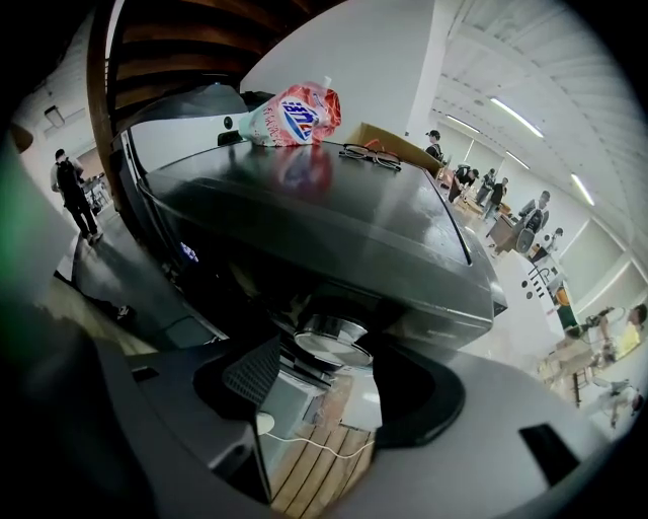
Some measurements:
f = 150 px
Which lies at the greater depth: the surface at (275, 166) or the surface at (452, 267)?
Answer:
surface at (275, 166)
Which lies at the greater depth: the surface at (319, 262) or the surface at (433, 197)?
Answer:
surface at (433, 197)
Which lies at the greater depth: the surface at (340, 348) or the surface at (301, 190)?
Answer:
surface at (301, 190)
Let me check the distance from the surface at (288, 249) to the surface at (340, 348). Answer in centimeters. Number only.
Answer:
7.3
